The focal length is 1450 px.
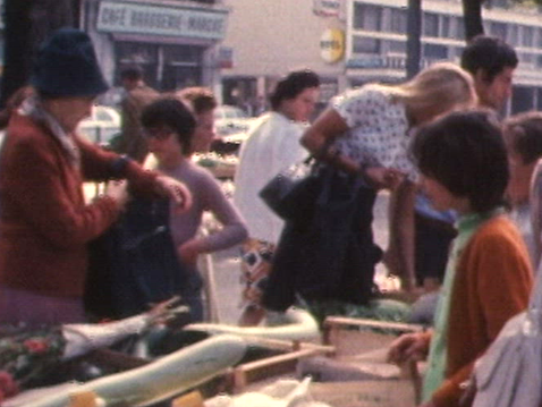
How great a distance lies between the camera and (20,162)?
14.4ft

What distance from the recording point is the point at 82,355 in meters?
4.34

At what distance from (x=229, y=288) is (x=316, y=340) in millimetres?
8224

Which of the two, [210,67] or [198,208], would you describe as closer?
[198,208]

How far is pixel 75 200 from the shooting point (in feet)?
15.0

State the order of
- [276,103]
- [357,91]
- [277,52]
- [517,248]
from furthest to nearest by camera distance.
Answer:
1. [277,52]
2. [276,103]
3. [357,91]
4. [517,248]

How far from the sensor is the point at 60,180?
4468mm

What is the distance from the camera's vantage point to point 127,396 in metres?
3.85

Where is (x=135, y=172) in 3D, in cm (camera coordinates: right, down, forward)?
(-46, -11, 494)

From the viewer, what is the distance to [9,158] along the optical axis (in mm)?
4427

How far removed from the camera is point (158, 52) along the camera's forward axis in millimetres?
46707

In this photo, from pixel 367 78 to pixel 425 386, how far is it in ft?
205

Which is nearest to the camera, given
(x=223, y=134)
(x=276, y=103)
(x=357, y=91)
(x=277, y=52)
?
(x=357, y=91)

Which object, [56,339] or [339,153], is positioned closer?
[56,339]

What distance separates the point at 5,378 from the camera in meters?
3.99

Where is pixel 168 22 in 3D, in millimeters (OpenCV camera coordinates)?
(-3253, -5746, 45842)

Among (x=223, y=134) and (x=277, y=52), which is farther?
(x=277, y=52)

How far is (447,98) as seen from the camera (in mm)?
5474

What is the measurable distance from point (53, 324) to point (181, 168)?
1.54m

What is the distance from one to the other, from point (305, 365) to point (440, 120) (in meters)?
1.14

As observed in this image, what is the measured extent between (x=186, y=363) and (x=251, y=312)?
2.59 metres

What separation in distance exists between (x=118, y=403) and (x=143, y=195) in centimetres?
132

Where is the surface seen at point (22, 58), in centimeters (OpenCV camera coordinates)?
(-170, -99, 982)
